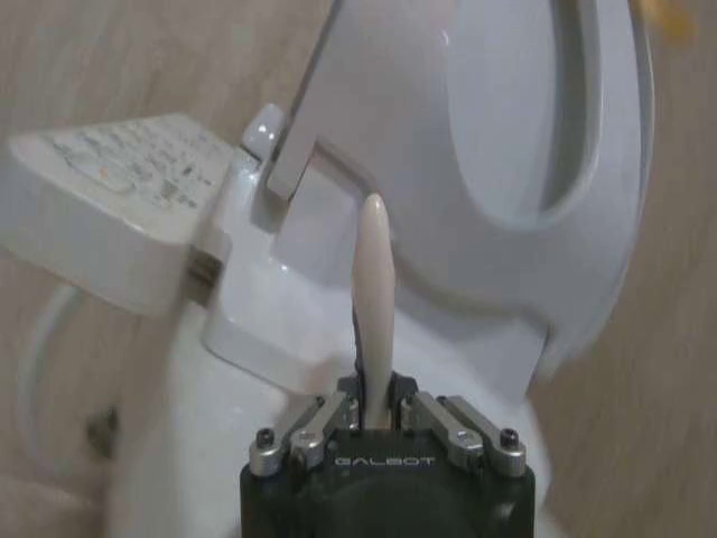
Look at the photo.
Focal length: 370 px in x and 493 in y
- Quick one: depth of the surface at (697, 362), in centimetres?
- Maybe 55.9 cm.
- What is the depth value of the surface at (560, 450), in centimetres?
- 68.0 cm.
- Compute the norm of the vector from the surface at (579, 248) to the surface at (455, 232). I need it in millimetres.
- Roughly 152 mm.
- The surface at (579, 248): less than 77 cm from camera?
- Yes.
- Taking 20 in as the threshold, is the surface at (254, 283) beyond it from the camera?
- No.
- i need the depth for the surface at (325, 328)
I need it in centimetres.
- Approximately 31.7 cm.
